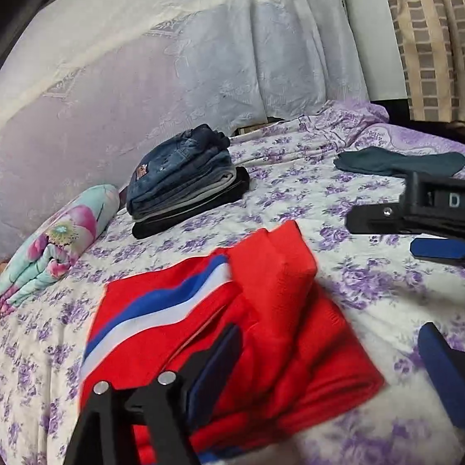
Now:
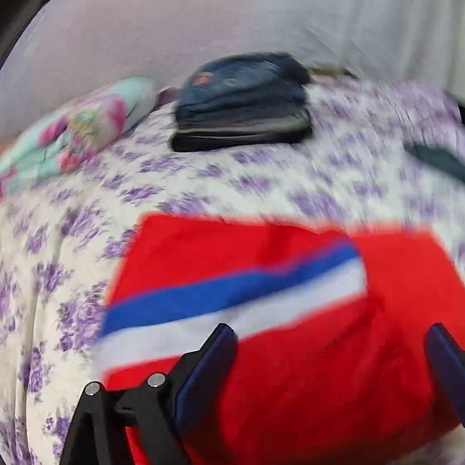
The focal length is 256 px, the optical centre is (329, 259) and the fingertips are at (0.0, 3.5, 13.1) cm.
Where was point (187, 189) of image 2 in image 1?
[149, 264]
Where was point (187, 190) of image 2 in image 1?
[149, 265]
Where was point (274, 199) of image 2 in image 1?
[209, 249]
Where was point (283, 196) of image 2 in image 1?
[215, 245]
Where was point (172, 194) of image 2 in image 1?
[138, 272]
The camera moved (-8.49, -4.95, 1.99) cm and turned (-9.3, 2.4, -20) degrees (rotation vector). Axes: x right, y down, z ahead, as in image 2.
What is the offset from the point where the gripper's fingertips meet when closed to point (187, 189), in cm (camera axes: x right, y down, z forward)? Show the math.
Same point in image 1: (149, 264)
Lens distortion: too large to triangulate
Depth by eye ≈ 27.1 cm
Right of the camera ≈ -17.4 cm
Down from the camera ≈ -8.6 cm
Offset = (right, down, depth) − fingertips = (-17.4, -8.6, 27.1) − (0.0, 3.5, 13.1) = (-17.4, -12.1, 14.0) cm
Would the fingertips close on that exact spot? no
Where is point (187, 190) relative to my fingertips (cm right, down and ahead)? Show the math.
Same point in image 1: (149, 265)
Lens distortion: too large to triangulate
Depth by eye ≈ 27.0 cm
Right of the camera ≈ -17.3 cm
Down from the camera ≈ -8.5 cm
Offset = (right, down, depth) − fingertips = (-17.3, -8.5, 27.0) − (0.0, 3.5, 13.1) = (-17.3, -12.0, 13.9) cm
Would the fingertips close on that exact spot? no
